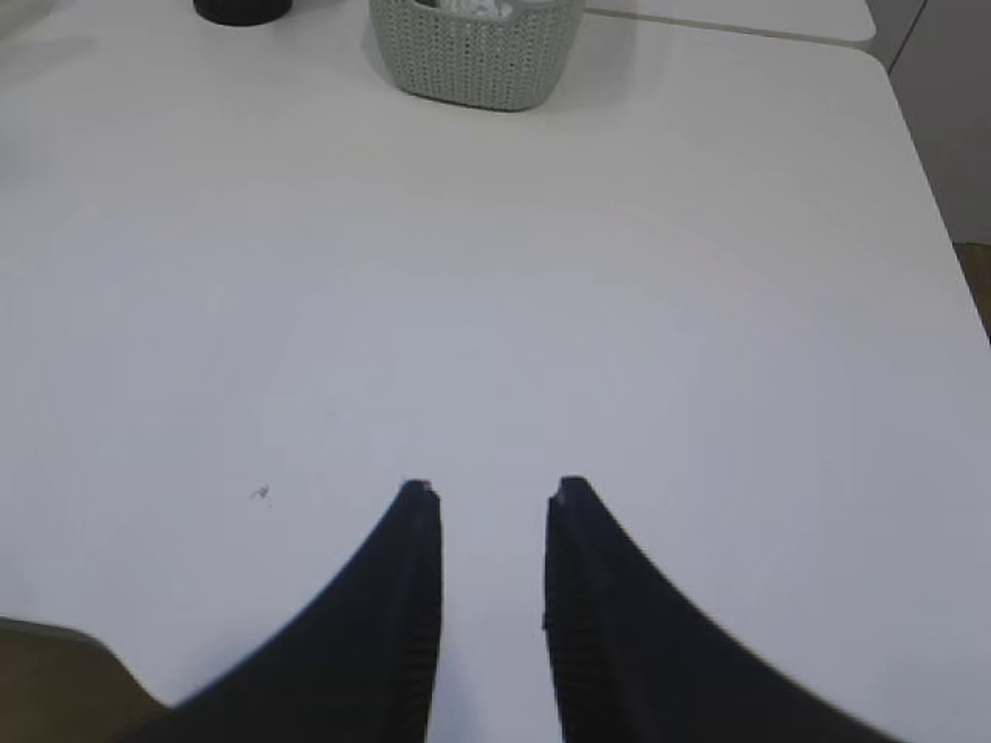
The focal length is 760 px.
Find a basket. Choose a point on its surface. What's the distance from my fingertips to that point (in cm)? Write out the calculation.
Where the fingertips would meet: pixel (491, 501), depth ~ 12.1 cm
Basket: pixel (477, 51), depth ~ 52.5 cm
Ahead = object depth - fingertip depth = 52.5 - 12.1 = 40.4 cm
Right of the fingertips ~ -1.4 cm
Down from the fingertips ~ -22.5 cm
Total distance = sqrt(ahead**2 + right**2 + down**2) = sqrt(40.4**2 + (-1.4)**2 + (-22.5)**2) = 46.3 cm
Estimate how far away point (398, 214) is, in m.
0.489
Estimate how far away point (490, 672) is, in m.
0.316
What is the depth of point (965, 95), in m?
1.303
